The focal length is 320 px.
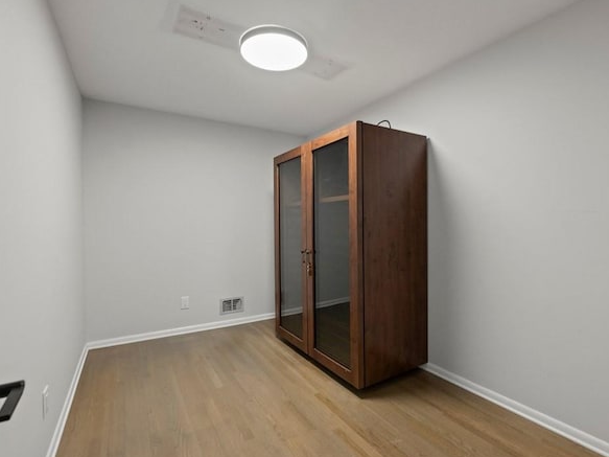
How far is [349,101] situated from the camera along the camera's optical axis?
3.14 metres

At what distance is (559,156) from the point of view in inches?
70.1

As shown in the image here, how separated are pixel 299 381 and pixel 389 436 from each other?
82 centimetres

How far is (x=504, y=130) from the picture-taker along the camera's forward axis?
2.04m

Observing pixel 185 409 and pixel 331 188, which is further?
pixel 331 188

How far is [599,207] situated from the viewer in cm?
162

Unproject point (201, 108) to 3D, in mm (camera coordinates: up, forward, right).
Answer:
(1231, 3286, -1056)

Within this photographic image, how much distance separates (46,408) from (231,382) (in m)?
1.11

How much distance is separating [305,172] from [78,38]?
5.77 ft

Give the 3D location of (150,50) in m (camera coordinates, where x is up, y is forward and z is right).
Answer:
(1.23, 2.23, -1.06)

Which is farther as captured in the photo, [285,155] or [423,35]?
[285,155]

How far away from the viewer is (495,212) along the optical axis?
209 cm

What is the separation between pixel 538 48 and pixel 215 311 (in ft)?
11.9

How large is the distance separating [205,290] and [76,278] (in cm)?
125

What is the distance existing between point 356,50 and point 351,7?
440 millimetres

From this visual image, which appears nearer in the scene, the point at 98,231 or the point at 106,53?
the point at 106,53

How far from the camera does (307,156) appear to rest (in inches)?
106

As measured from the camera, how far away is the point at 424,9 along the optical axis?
5.83ft

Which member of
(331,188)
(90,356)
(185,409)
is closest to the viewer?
(185,409)

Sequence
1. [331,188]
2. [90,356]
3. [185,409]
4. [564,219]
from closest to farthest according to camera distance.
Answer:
1. [564,219]
2. [185,409]
3. [331,188]
4. [90,356]

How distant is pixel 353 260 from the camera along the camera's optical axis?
7.21 feet

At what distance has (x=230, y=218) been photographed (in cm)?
377

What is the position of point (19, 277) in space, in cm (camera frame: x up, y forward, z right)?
(-19, 126, -110)
